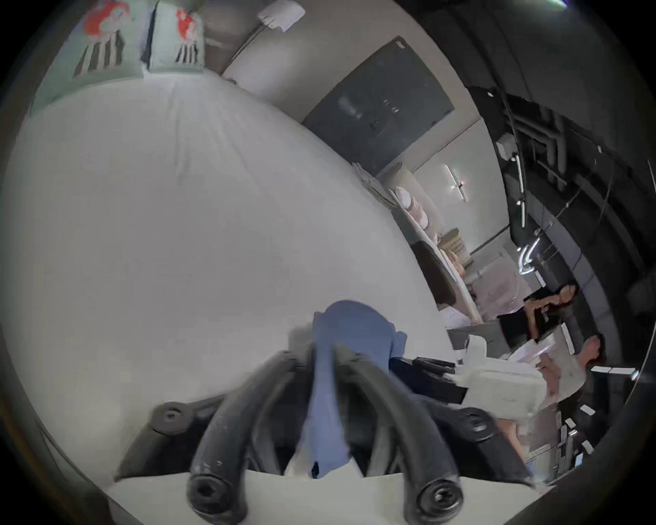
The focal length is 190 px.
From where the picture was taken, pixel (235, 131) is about 0.4 m away.
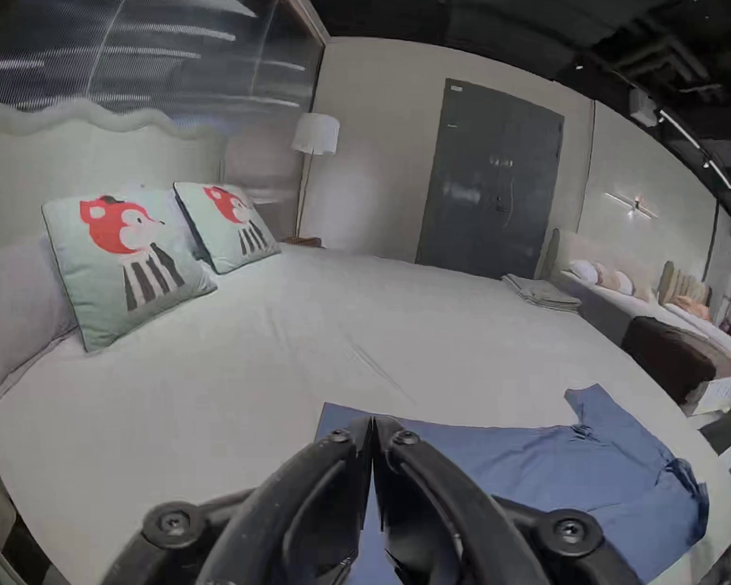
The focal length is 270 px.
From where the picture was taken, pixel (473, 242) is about 2.8 m away.
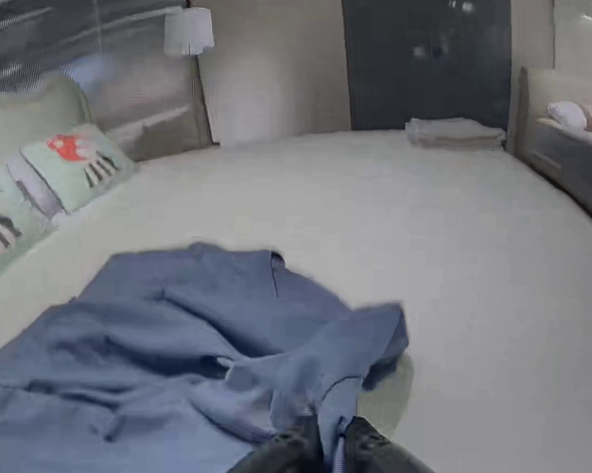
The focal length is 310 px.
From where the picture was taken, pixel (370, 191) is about 0.6 m away.
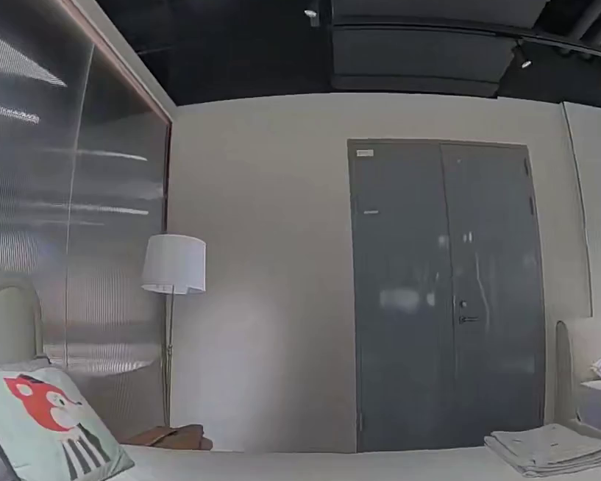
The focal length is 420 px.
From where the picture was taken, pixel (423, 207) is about 3.0 m away.
